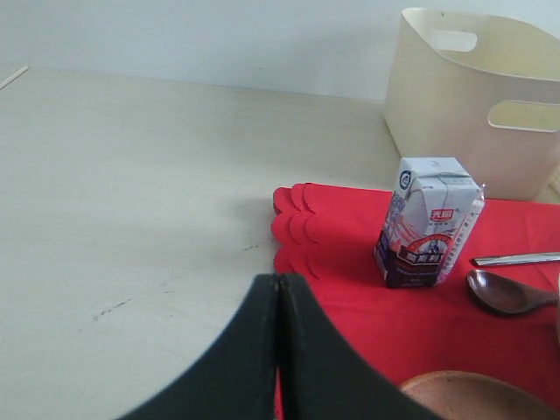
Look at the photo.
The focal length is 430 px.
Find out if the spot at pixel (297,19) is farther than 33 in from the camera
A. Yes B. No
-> B
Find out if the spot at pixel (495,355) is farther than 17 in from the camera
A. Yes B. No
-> B
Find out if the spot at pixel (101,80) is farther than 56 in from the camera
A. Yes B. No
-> B
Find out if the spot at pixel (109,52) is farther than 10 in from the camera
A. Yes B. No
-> A
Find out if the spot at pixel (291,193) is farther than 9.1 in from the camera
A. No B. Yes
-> B
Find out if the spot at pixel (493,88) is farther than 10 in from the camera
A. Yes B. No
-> A
